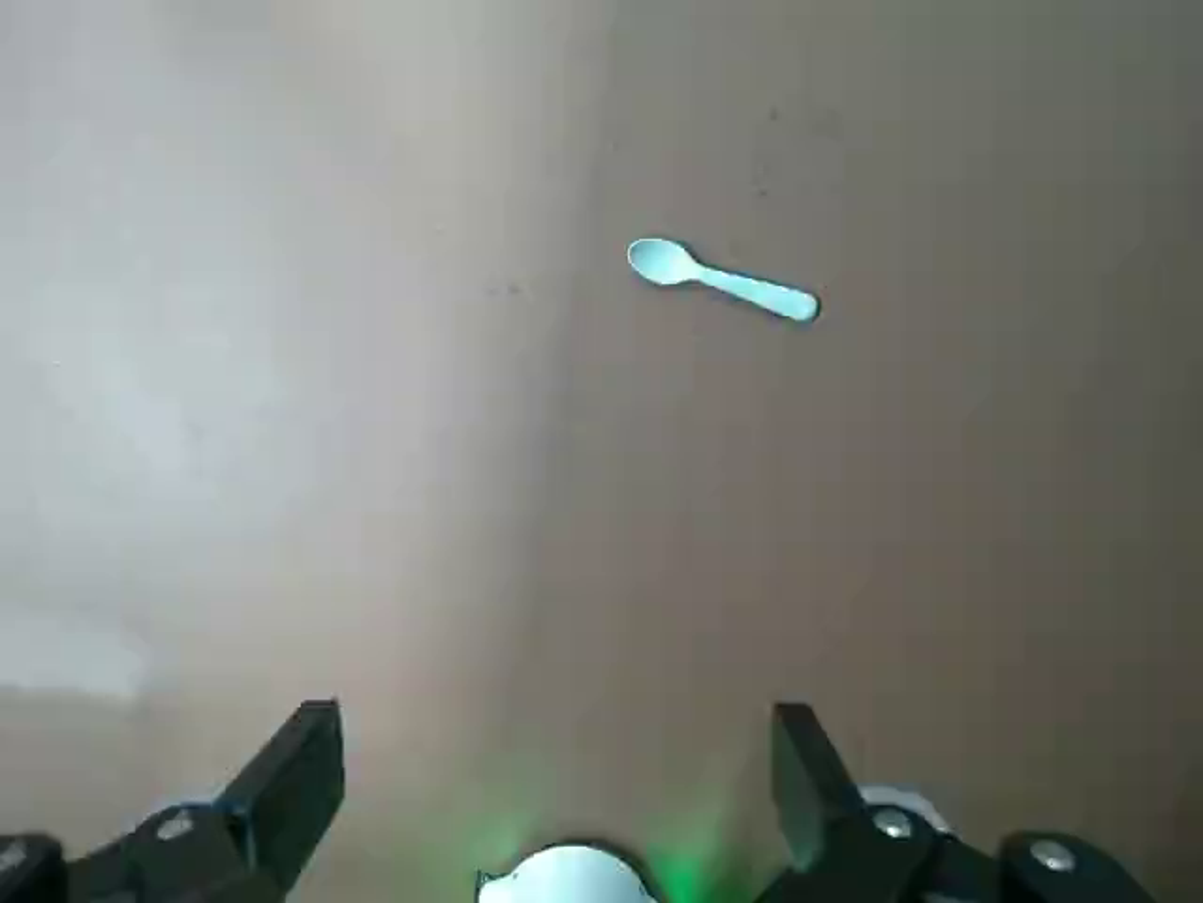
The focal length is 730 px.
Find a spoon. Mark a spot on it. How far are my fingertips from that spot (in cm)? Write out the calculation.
Where the fingertips would meet: pixel (564, 710), depth ≈ 15.6 cm
Spoon: pixel (662, 262), depth ≈ 58.0 cm
Ahead = object depth − fingertip depth = 58.0 − 15.6 = 42.4 cm
Right of the fingertips ≈ 5.5 cm
Down from the fingertips ≈ -20.8 cm
Straight-line distance = √(ahead² + right² + down²) = √(42.4² + 5.5² + (-20.8)²) = 47.5 cm
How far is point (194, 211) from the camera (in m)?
0.582
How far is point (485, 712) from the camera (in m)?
0.674
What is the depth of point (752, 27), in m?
0.543
